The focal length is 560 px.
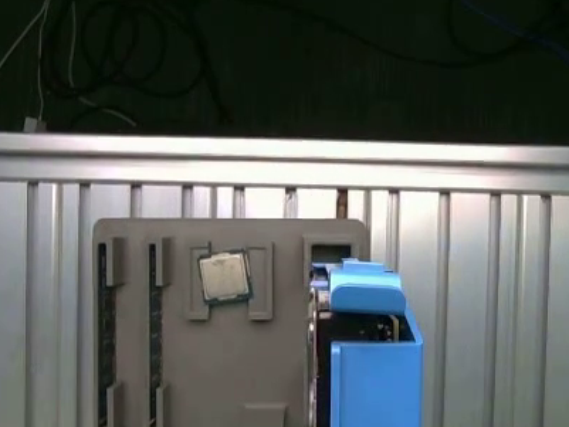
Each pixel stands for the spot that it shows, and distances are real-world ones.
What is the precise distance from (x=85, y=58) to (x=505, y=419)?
118.7 cm

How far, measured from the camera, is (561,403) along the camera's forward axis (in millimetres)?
418

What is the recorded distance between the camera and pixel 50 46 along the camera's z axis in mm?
1309

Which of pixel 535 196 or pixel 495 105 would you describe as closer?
pixel 535 196

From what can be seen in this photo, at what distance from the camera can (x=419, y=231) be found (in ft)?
1.412

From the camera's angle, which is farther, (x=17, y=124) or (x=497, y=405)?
(x=17, y=124)

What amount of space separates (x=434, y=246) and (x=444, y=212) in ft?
0.091

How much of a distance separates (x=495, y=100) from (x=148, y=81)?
0.778 m

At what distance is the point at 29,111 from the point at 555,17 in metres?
1.199

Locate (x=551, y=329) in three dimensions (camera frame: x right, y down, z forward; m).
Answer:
(0.210, 0.091, 0.421)

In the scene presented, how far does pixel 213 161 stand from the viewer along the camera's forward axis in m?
0.442

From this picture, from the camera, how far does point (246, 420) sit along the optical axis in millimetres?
410

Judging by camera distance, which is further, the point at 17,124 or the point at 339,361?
the point at 17,124

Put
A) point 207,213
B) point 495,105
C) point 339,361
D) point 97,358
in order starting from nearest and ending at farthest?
1. point 339,361
2. point 97,358
3. point 207,213
4. point 495,105

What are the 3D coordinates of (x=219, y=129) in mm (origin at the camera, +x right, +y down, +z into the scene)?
(-143, -184, 1276)

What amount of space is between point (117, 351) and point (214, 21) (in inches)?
39.64

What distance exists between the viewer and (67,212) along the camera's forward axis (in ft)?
1.461

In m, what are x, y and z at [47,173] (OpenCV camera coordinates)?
(-0.182, -0.030, 0.448)

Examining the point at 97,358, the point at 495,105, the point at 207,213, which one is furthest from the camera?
the point at 495,105

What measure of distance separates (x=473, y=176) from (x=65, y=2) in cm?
117.1

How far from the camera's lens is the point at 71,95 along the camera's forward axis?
51.23 inches

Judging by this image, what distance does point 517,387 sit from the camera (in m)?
0.421

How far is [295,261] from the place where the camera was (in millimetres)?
424
